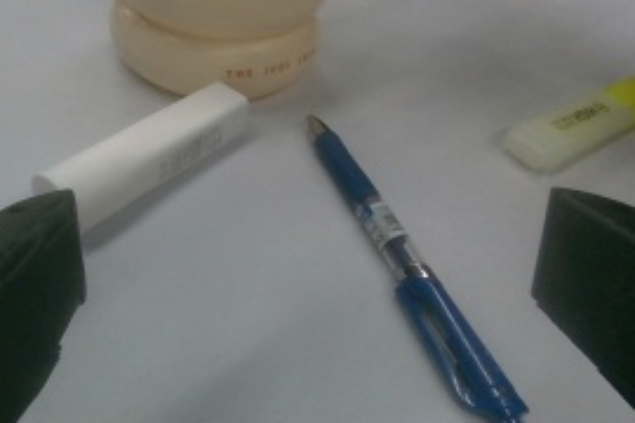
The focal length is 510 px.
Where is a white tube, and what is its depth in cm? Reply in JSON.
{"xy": [149, 153], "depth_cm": 18.2}
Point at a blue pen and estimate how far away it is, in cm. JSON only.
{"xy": [408, 273], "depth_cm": 17.2}
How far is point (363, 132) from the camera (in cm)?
23.9
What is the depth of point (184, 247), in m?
0.179
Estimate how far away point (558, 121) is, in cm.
24.0
